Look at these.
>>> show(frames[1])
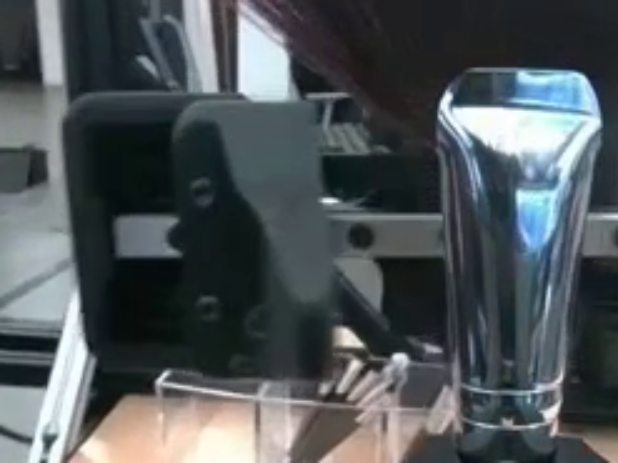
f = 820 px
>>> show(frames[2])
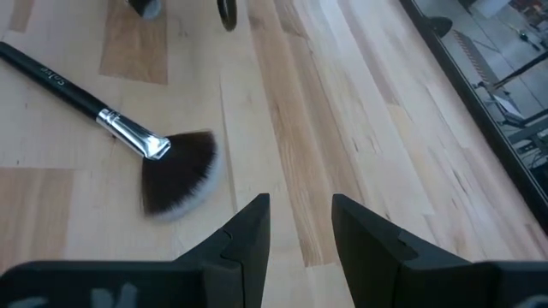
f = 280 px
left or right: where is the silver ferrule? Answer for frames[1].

right

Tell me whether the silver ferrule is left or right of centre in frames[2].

left

